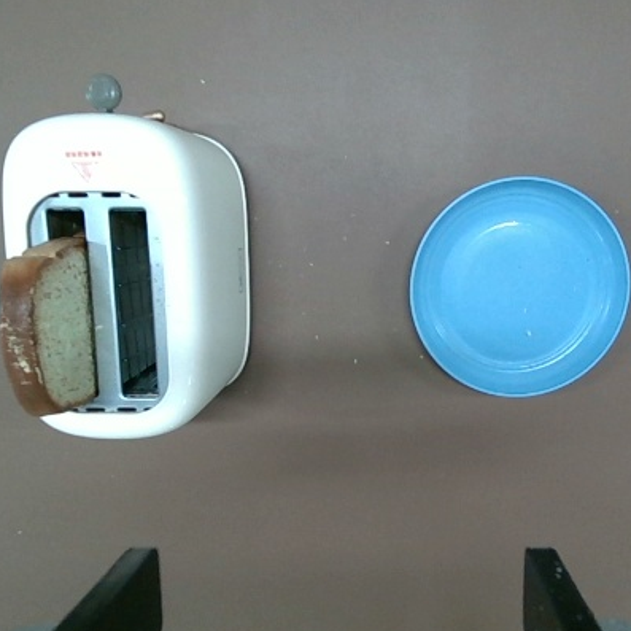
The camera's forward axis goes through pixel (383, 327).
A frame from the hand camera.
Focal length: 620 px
Give the 3D coordinates of the toaster relative to the camera origin, in cm, with the axis convention x right, y down, z forward.
Answer: [-15.2, -9.0, 39.9]
Compute the position of the slice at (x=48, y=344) relative to the camera in cm. Axis convention: x right, y down, z forward.
Answer: [-19.9, 1.0, 36.4]
